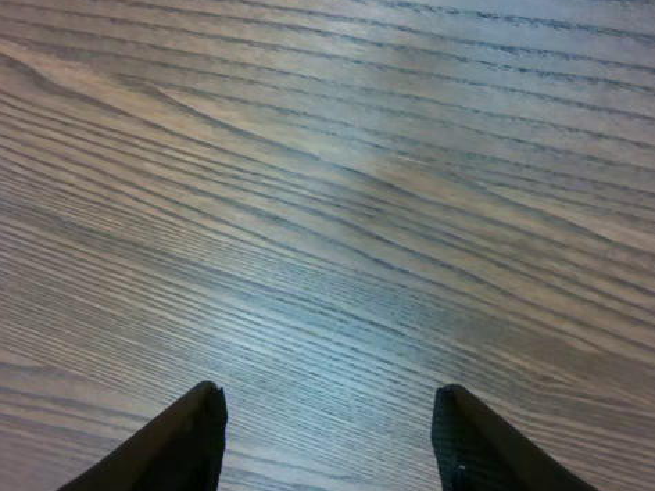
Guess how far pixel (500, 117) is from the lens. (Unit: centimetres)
About 16.8 centimetres
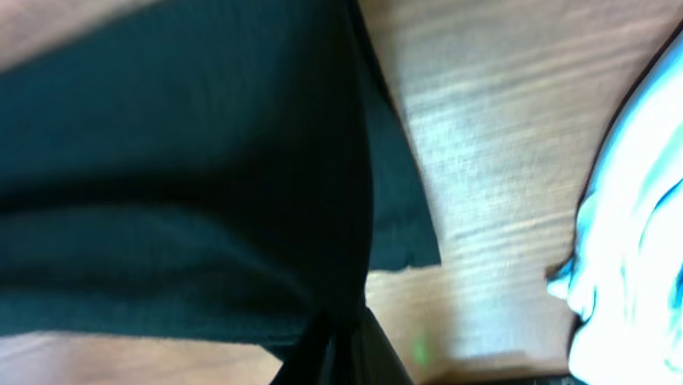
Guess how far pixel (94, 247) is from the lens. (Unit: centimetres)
About 27.9 centimetres
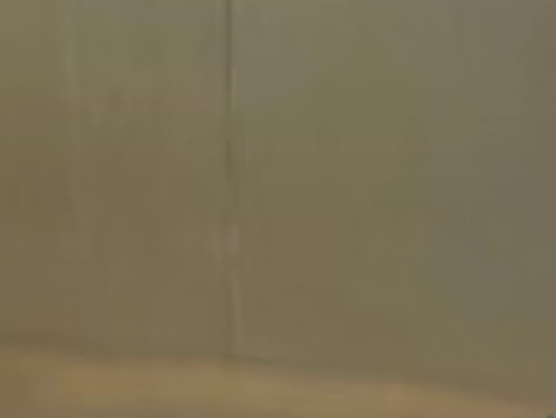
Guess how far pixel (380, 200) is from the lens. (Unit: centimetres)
About 62.7 centimetres
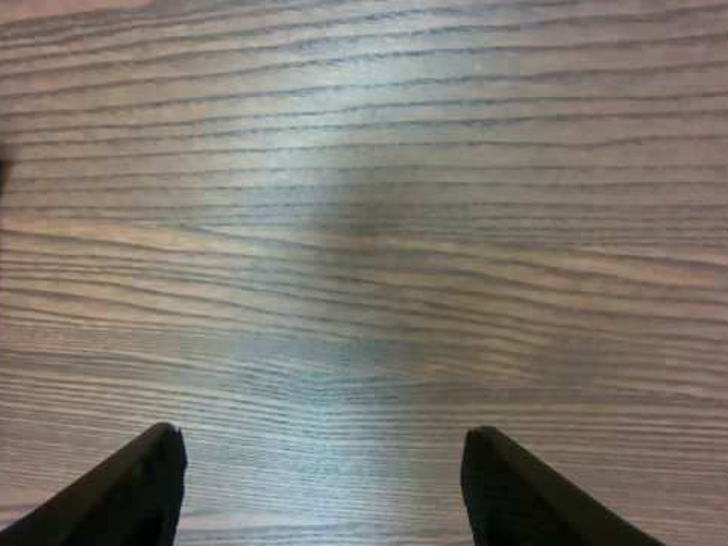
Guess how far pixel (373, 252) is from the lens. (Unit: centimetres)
About 23.7 centimetres
